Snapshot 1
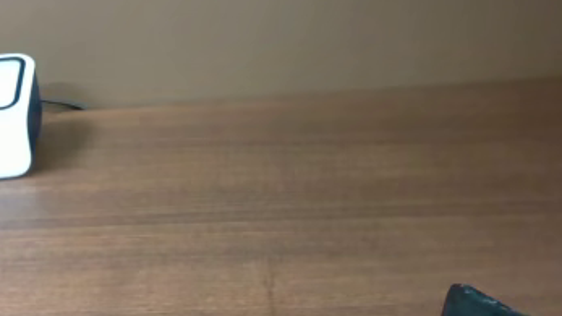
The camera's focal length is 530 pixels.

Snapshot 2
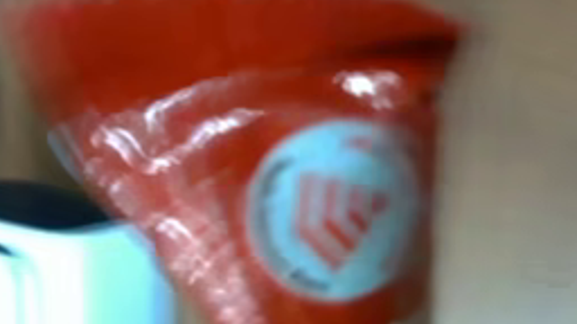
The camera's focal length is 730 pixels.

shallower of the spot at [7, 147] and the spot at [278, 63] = The spot at [278, 63]
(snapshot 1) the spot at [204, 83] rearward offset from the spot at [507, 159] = 92 millimeters
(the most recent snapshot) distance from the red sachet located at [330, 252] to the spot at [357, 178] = 8 millimeters
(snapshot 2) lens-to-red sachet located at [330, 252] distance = 77 millimeters
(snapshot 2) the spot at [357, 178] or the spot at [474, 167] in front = The spot at [357, 178]
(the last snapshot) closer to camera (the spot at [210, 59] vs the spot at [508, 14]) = The spot at [210, 59]
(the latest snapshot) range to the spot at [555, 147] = 240 millimeters
